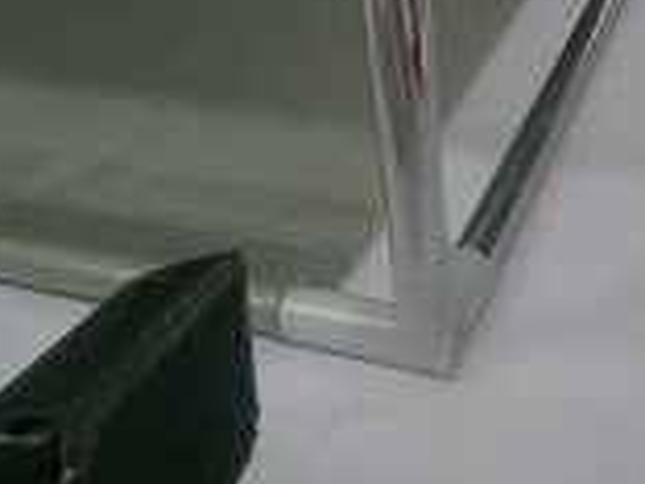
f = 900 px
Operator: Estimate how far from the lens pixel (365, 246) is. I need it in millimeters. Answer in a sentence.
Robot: The camera is separated from pixel (365, 246) by 202 mm.
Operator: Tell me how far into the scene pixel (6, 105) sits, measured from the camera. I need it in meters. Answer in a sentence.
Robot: From where the picture was taken, pixel (6, 105) is about 0.278 m away.
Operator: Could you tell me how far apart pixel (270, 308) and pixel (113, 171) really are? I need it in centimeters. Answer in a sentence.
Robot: distance from pixel (270, 308) to pixel (113, 171) is roughly 8.0 cm
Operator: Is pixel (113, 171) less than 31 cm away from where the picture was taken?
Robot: yep
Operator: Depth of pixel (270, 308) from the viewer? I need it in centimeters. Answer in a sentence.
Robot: The camera sees pixel (270, 308) at a depth of 18.0 cm.
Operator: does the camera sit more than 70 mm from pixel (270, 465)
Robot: yep
